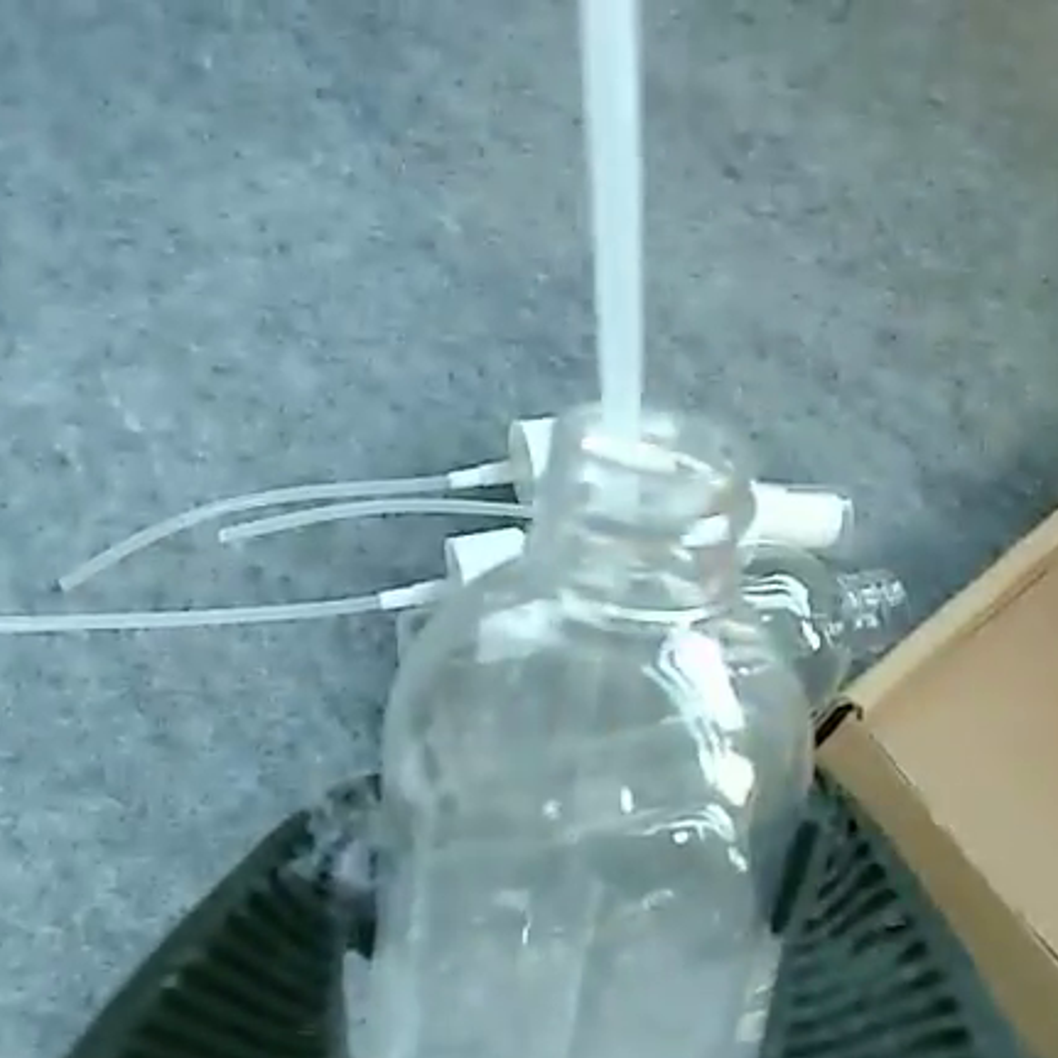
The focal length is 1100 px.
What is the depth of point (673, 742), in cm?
11.5
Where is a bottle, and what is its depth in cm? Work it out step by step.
Location: (600, 725)
Opposite edges: (385, 786), (799, 810)
Size in pixels = √((799 - 385)² + (810 - 786)²) = 415 px
Physical size ≈ 4.4 cm
Depth = focal length · physical size / size in pixels = 1100 · 4.4 / 415 = 11.7 cm
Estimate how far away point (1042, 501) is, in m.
0.304
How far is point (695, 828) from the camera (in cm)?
11.7
